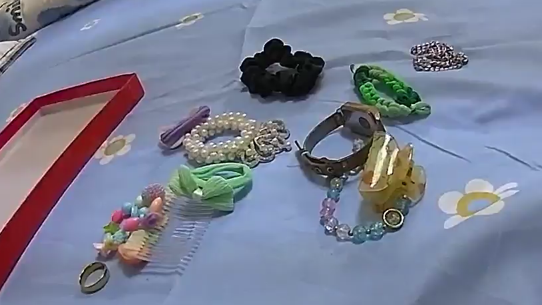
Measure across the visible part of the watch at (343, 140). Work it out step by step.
Actual size: about 6.2 cm
Endpoints: (312, 171), (376, 110)
Size in pixels = sqrt((376 - 312)^2 + (171 - 110)^2) = 88 px
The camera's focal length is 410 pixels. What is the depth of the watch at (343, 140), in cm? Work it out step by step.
Distance from the camera = focal length * actual size / size in pixels = 410 * 6.2 / 88 = 28.9 cm
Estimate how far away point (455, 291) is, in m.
0.179
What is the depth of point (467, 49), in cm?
36.0
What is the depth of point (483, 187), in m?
0.231
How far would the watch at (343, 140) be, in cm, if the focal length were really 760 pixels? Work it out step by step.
Distance from the camera = focal length * actual size / size in pixels = 760 * 6.2 / 88 = 53.5 cm
